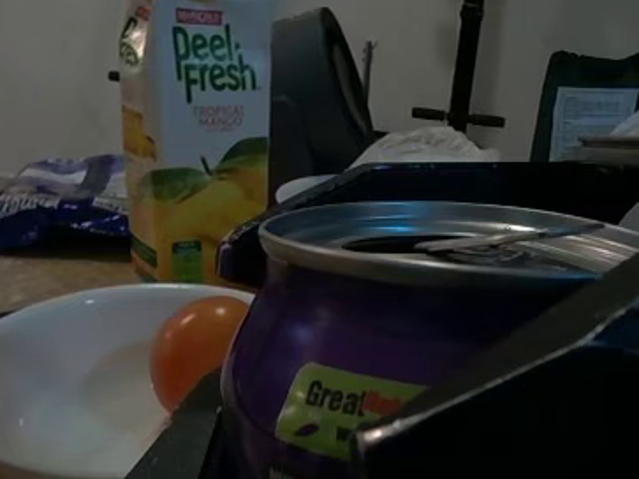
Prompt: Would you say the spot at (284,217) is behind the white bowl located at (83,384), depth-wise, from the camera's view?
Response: No

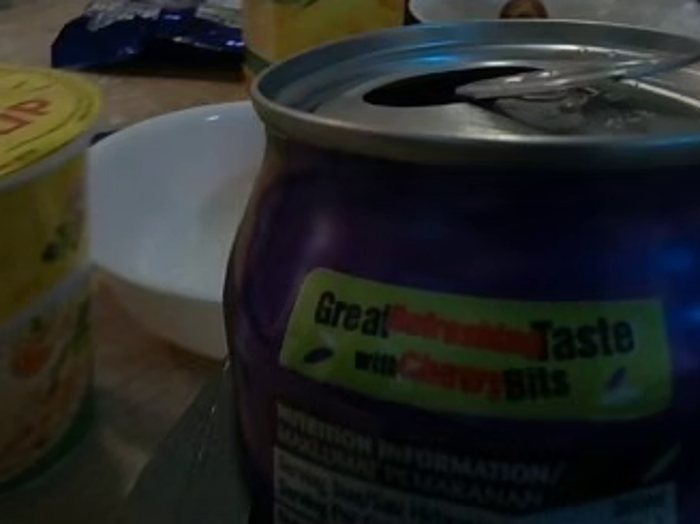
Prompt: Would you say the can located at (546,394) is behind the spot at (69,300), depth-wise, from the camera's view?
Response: No

